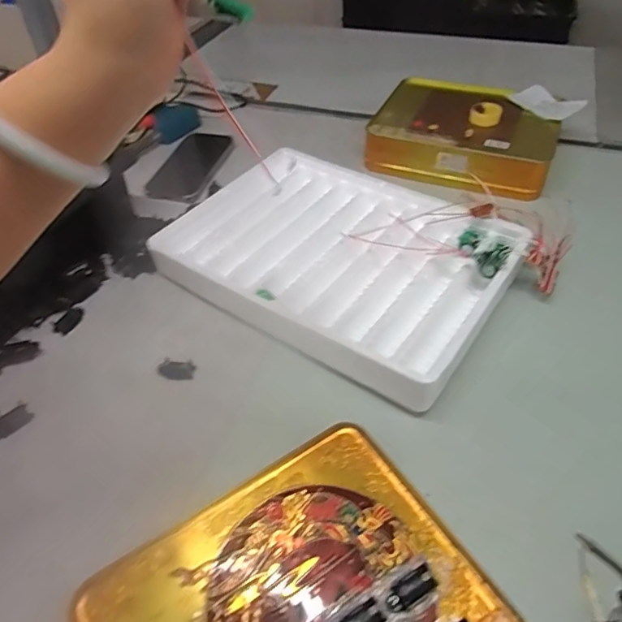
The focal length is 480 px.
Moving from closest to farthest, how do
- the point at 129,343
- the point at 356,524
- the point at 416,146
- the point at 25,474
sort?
the point at 356,524, the point at 25,474, the point at 129,343, the point at 416,146

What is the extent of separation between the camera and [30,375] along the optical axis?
46.4cm

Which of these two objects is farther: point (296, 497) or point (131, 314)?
point (131, 314)

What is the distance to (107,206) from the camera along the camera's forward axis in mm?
577

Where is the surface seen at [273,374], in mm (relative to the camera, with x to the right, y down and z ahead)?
(-35, 58, 440)

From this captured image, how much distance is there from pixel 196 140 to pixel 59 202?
0.531 m

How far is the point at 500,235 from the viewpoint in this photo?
1.666 ft

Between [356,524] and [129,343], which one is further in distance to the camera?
[129,343]

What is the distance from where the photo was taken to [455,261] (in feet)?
1.645

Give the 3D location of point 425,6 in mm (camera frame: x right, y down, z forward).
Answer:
(462, -1231, 1946)

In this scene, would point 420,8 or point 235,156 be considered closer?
point 235,156

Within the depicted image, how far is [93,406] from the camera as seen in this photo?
436mm

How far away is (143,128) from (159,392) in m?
0.536

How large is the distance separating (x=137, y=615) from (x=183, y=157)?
597 millimetres

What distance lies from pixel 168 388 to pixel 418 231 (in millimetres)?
314

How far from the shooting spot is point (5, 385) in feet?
1.505

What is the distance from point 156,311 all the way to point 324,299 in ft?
0.602

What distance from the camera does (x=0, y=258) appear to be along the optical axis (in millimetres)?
265

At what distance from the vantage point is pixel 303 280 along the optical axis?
49.1 centimetres

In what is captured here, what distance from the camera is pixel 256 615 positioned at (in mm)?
306

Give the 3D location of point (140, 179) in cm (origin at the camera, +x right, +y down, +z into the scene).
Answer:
(-24.0, -18.6, 67.8)

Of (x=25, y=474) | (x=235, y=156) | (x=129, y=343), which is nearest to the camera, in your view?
(x=25, y=474)

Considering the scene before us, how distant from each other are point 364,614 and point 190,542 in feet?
0.421
